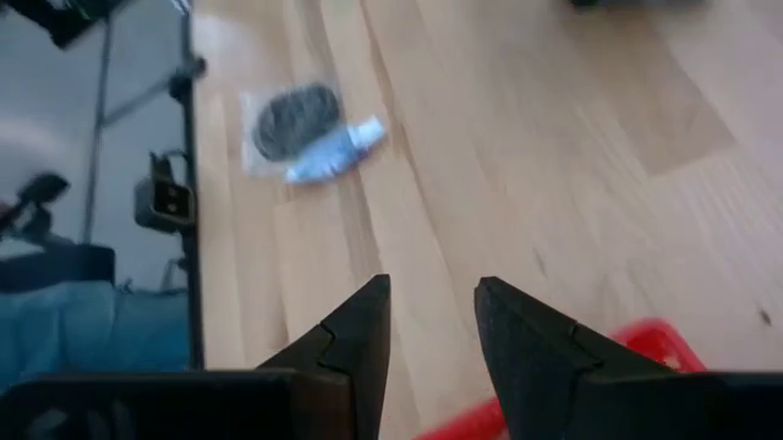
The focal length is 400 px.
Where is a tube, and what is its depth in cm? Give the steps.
Location: (337, 147)
Endpoints: (291, 182), (381, 123)
Apparent span = sqrt((381 - 291)^2 + (182 - 123)^2) = 108 px
Real span ≈ 9.0 cm
Depth = focal length * real span / apparent span = 400 * 9.0 / 108 = 33.3 cm
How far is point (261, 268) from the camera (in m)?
0.345
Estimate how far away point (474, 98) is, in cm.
30.6
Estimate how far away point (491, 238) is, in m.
0.269
